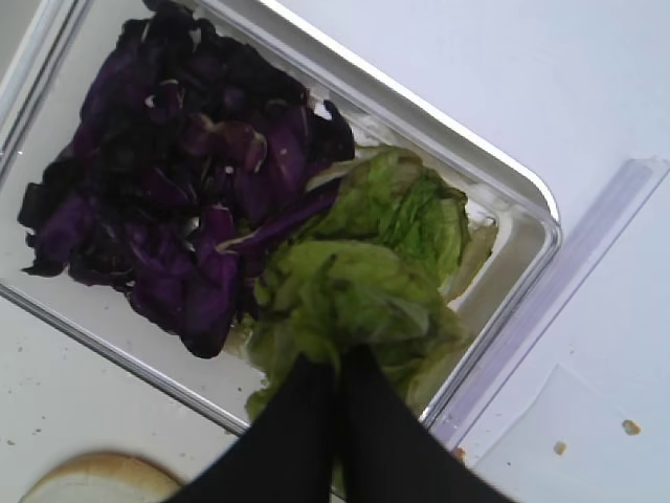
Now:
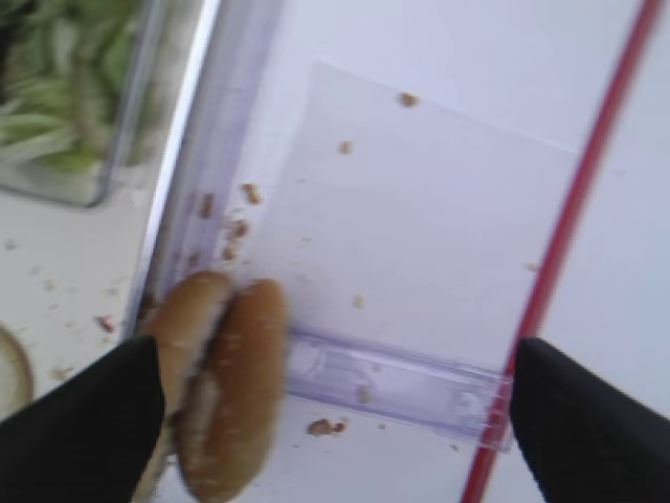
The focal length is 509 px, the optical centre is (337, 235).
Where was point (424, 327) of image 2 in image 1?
out of view
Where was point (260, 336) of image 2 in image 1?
out of view
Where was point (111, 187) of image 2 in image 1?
hidden
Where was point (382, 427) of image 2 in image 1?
out of view
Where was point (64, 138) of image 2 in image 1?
hidden
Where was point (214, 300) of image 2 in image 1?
out of view
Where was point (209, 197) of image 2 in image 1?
hidden
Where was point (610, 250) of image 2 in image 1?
out of view
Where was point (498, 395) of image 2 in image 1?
out of view
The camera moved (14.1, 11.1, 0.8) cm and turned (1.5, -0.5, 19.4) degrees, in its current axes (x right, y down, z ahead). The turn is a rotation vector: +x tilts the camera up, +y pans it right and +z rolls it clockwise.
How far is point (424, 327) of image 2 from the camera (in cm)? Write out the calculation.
Same point in image 1: out of view, so can't triangulate
Estimated depth ≈ 25.3 cm
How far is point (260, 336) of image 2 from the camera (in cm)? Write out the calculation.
Same point in image 1: out of view, so can't triangulate
Estimated depth ≈ 18.2 cm
